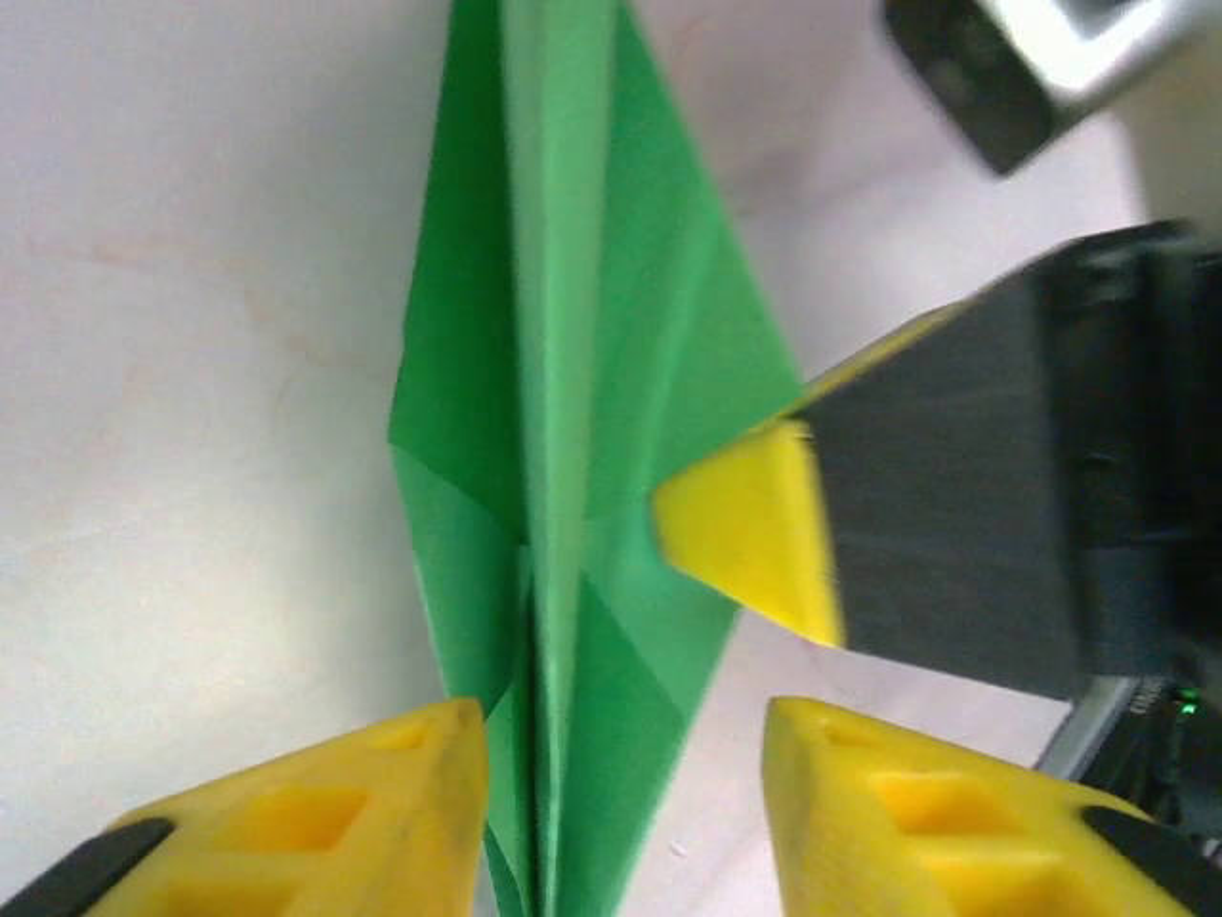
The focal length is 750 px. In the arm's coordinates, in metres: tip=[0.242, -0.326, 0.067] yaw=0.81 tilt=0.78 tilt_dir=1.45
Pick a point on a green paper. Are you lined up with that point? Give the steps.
Green paper: pixel (524, 511)
Going straight down, the gripper lands at: (466, 662)
Offset right in the picture ≈ 0.012 m
Offset up in the picture ≈ 0.025 m
Picture right, in the arm's axes = (cos(yaw), sin(yaw)) = (cos(0.81), sin(0.81)) = (0.689, 0.724)
Picture up, in the arm's axes = (-sin(yaw), cos(yaw)) = (-0.724, 0.689)
Move = offset right × picture right + offset up × picture up = 0.012 × (0.689, 0.724) + 0.025 × (-0.724, 0.689) = (-0.010, 0.026) m
Goal = tip + move = (0.242, -0.326) + (-0.010, 0.026) = (0.232, -0.300) m
Length of the move = √((-0.010)² + 0.026²) = 0.028 m
Lined up (within 0.02 m)? 0.028 ≥ 0.02, so no
